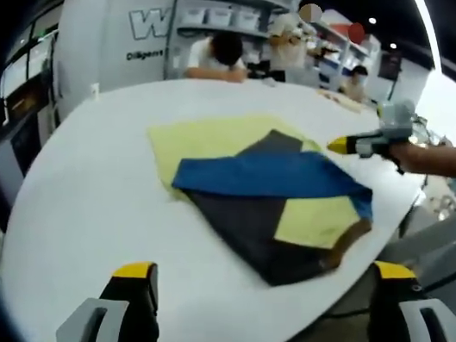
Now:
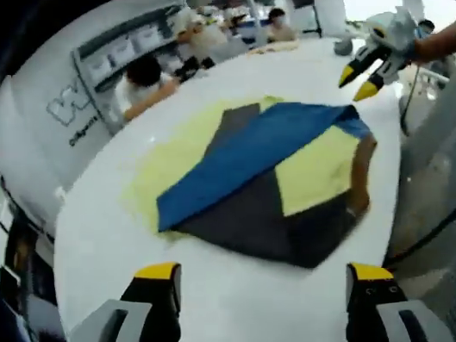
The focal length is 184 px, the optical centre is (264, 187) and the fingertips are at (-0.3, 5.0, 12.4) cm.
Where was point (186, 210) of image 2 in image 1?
[201, 185]
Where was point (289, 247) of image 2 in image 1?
[265, 262]
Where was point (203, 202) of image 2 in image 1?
[219, 188]
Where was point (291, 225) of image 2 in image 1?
[275, 247]
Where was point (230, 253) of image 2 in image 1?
[219, 239]
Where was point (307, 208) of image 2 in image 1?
[293, 242]
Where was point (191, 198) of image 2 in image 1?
[211, 179]
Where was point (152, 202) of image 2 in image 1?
[176, 159]
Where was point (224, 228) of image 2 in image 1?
[224, 218]
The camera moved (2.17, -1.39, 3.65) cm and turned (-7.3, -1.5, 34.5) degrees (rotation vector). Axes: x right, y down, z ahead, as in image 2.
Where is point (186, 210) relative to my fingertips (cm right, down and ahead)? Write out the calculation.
Match in image 1: (201, 185)
Lens distortion: too large to triangulate
Estimated depth ≈ 22.1 cm
Right of the camera ≈ -10.0 cm
Down from the camera ≈ 3.0 cm
Offset = (right, down, depth) − fingertips = (-10.0, 3.0, 22.1) − (-0.3, 5.0, 12.4) = (-9.7, -2.0, 9.7) cm
Is that point where the fingertips would close? no
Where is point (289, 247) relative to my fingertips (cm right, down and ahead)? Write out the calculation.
Match in image 1: (265, 262)
Lens distortion: small
With the camera's turn undone = (265, 262) rotated by (7.3, 1.5, -34.5) degrees = (304, 223)
Parallax in y = 223 − 247 = -24 px
Pixels from centre = 223 − 187 = 36 px
Depth = (focal length × move down − pixels from centre × move ahead) ÷ parallax = (184 × (-1.39) − 36 × 3.65) ÷ (-24) = (-255.76 − 131.4) ÷ (-24) = -387.16 ÷ (-24) = 16.1 cm
Right of the camera ≈ 2.3 cm
Down from the camera ≈ 5.6 cm
Offset = (right, down, depth) − fingertips = (2.3, 5.6, 16.1) − (-0.3, 5.0, 12.4) = (2.6, 0.6, 3.7) cm
Is that point where the fingertips would close? no
